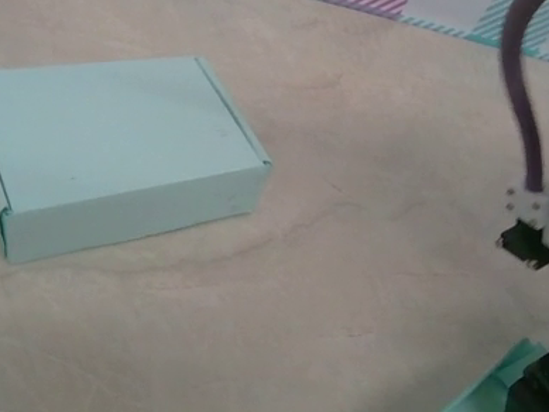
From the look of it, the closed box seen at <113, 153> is 292 millimeters from the camera.
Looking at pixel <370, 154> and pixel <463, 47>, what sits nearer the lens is pixel <370, 154>.
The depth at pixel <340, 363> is 304 millimeters.
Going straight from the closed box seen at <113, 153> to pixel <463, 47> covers 436 millimeters.
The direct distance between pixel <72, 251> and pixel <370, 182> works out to 219 millimeters.
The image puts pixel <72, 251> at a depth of 293 millimeters.
